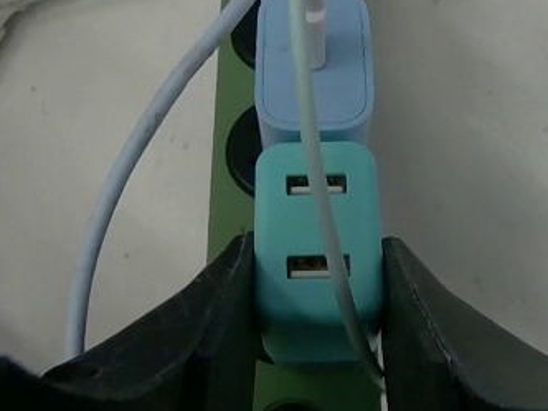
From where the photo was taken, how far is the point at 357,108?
0.142 m

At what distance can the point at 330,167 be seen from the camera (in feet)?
0.455

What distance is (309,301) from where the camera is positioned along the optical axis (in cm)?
13.6

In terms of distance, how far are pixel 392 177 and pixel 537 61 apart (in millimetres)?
72

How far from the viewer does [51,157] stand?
330 millimetres

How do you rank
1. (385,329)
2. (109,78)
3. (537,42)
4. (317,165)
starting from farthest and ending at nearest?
1. (109,78)
2. (537,42)
3. (317,165)
4. (385,329)

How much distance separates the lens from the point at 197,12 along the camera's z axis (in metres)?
0.299

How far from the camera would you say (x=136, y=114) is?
0.310 metres

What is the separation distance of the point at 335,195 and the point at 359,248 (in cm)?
1.2

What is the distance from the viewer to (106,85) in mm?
318

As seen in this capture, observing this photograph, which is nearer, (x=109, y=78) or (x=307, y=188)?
(x=307, y=188)

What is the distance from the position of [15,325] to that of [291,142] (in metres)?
0.241

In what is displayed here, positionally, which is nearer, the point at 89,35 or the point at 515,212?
the point at 515,212

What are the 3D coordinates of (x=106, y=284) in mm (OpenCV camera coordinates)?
(-78, 37, 314)

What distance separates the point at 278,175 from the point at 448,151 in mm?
130

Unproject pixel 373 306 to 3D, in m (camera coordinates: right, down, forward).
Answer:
(0.016, 0.016, 0.101)

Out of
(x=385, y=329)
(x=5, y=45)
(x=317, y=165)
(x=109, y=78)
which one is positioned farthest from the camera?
(x=5, y=45)

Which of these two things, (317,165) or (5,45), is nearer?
(317,165)

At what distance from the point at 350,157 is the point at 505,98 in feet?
0.429

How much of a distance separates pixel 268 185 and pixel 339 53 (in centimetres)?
3.5

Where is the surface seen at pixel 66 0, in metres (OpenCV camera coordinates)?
(-0.103, -0.103, 0.329)

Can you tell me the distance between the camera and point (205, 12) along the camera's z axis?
29.7 centimetres

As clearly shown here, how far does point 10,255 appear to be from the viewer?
33.8 cm
